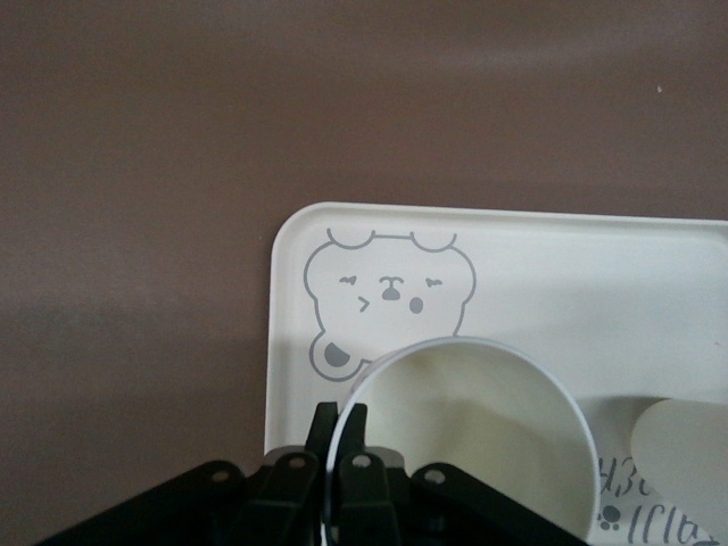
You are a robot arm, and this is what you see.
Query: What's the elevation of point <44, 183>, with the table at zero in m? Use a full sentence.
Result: Relative to the table, the height of point <44, 183> is 0.000 m.
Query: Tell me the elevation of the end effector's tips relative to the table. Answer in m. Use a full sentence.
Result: To bring its tips level with the table, the hand must descend 0.099 m.
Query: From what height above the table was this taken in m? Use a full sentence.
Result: The lens's height over the table is 0.266 m.
